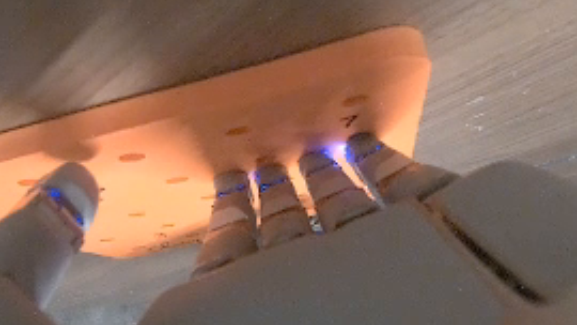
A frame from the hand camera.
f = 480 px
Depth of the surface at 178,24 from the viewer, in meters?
0.075 m.

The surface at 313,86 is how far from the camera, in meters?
The surface at 313,86 sits about 0.088 m away.

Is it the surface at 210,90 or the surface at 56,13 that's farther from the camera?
The surface at 210,90, by depth.

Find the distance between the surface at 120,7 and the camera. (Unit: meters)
I'd estimate 0.070 m.

